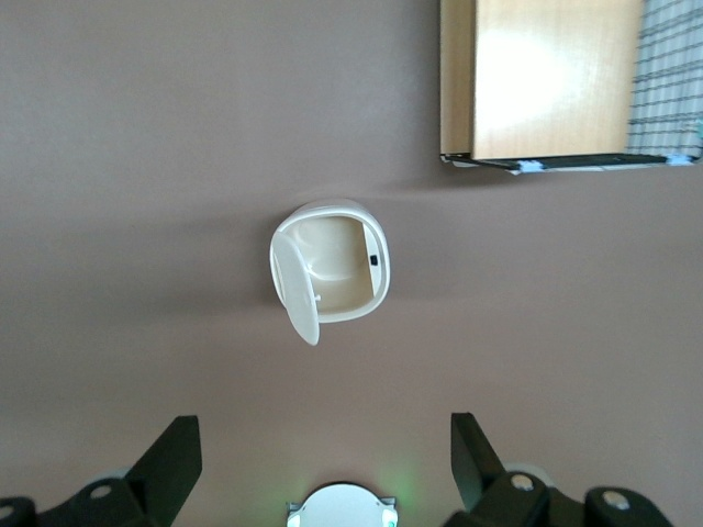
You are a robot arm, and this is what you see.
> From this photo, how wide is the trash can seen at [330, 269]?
14.0 centimeters, roughly.
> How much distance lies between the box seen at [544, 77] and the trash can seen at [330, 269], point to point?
Looks like 33.0 centimeters.
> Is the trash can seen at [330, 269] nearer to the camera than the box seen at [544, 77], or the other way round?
The box, by the look of it.
